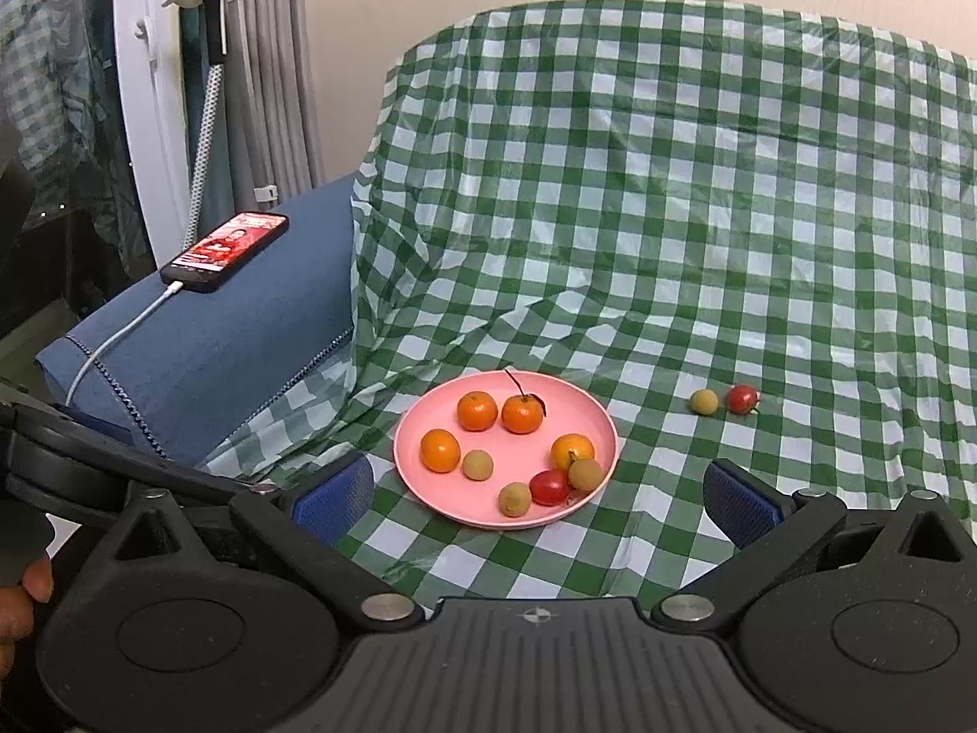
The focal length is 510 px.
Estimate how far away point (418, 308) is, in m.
0.65
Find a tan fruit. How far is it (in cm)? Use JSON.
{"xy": [702, 401], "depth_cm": 49.7}
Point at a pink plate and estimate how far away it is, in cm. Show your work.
Position in the image: (415, 429)
Opposite edges: (392, 450), (620, 450)
Size in pixels = 620 - 392 = 228 px
Real size ≈ 19.8 cm
Distance from the camera = focal length · real size / size in pixels = 510 · 19.8 / 228 = 44.3 cm
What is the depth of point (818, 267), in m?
0.60
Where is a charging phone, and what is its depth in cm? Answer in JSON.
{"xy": [227, 248], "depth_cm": 44.8}
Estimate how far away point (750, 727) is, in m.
0.04
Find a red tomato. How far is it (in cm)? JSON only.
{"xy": [741, 399], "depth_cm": 49.1}
